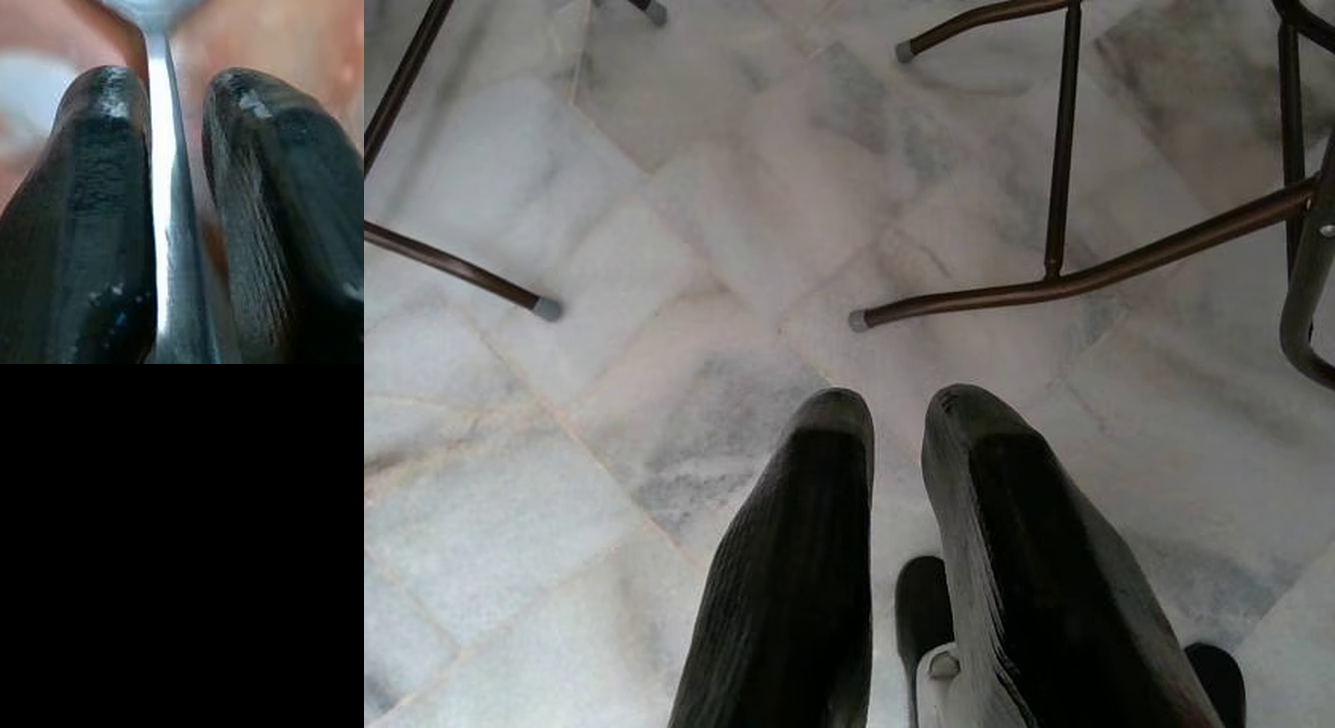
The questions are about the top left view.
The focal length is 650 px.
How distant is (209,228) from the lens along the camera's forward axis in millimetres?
111

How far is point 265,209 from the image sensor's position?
7.0 cm

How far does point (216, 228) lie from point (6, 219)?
0.168 feet

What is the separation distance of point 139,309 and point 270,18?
0.091 meters

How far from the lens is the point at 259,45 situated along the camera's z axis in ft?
0.437

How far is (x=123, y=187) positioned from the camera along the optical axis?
0.067m

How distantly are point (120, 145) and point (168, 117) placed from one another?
42mm

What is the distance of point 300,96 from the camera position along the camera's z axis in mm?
86

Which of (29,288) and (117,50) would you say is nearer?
(29,288)

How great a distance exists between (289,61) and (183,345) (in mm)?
64

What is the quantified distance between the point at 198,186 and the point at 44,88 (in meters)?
0.033

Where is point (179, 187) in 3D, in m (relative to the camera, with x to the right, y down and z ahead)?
(-0.001, 0.001, 0.105)

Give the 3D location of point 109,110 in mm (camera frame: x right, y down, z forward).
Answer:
(-9, -9, 79)

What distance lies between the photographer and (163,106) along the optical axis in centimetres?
11.5

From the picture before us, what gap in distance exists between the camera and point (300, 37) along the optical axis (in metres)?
0.133

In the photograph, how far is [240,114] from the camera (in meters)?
0.082

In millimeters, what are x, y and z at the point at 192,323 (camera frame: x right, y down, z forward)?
(1, 19, 93)

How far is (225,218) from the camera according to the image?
0.273 ft

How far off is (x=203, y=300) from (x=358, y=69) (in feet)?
0.210
